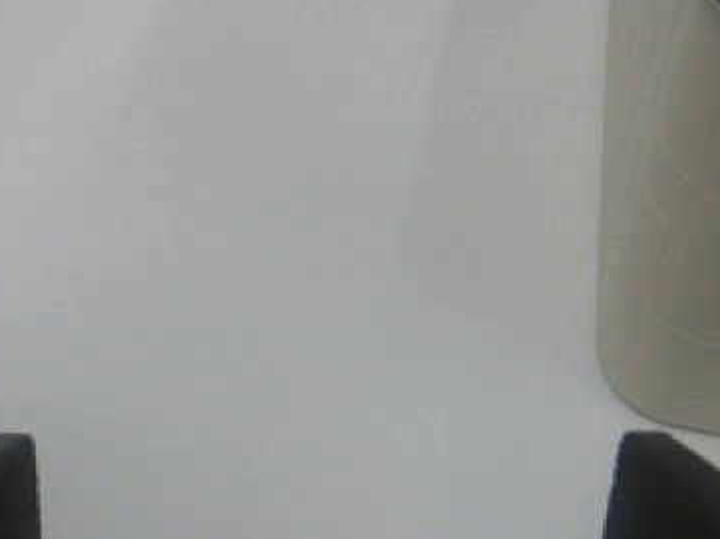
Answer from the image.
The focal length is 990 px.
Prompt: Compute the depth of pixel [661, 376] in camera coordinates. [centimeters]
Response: Pixel [661, 376] sits about 37.1 centimeters away.

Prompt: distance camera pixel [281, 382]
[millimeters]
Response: Pixel [281, 382] sits about 400 millimeters away.

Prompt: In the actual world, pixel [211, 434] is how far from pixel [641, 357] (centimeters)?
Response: About 16.4 centimeters.

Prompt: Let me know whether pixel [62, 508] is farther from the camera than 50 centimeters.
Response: No

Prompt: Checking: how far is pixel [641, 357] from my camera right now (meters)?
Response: Approximately 0.371 meters.

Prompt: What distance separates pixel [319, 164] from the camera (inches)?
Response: It's about 18.7 inches away.

